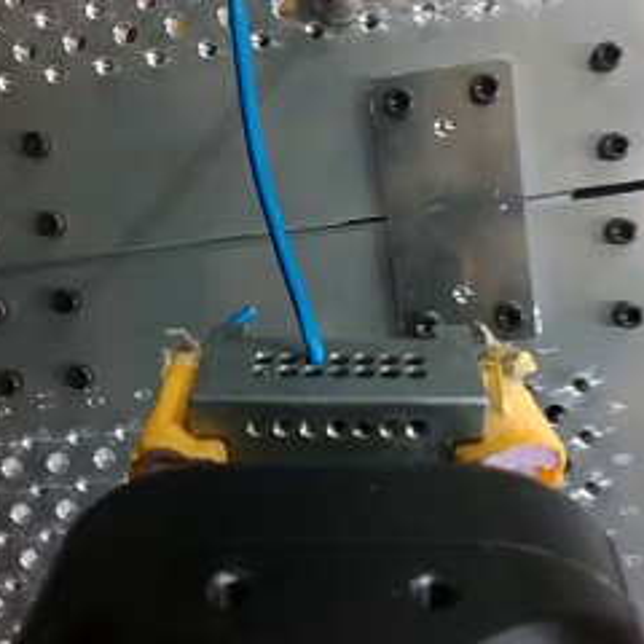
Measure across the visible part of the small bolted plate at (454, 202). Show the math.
True size ~ 5.4 cm
Opposite edges: (384, 213), (522, 198)
Size in the image = sqrt((522 - 384)**2 + (213 - 198)**2) = 139 px
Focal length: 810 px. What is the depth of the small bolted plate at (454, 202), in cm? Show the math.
Distance = focal length * true size / size in the image = 810 * 5.4 / 139 = 31.5 cm
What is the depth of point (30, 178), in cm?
33.7
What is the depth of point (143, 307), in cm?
33.9
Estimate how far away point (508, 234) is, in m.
0.313
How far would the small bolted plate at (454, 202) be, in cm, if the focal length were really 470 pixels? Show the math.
Distance = focal length * true size / size in the image = 470 * 5.4 / 139 = 18.3 cm
